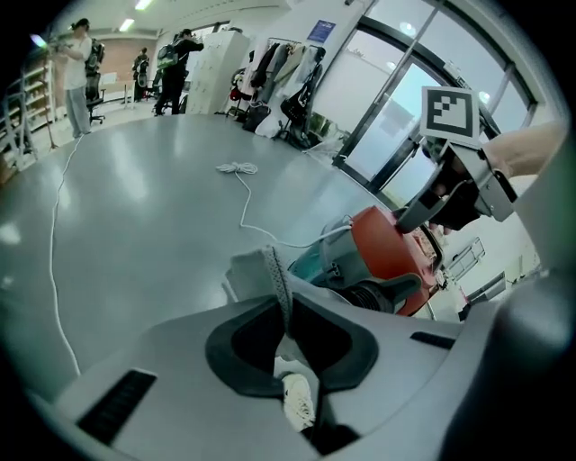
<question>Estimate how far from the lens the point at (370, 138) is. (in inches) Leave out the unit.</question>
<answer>75.4</answer>
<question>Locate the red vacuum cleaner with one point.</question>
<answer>(391, 257)</answer>
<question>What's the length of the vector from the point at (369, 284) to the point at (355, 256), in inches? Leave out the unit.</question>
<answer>2.3</answer>
